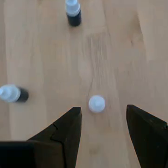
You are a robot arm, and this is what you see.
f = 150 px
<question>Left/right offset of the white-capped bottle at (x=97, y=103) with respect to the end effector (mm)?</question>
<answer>Left: 3 mm.</answer>
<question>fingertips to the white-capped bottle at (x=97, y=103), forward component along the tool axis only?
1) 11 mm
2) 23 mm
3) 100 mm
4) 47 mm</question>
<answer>4</answer>
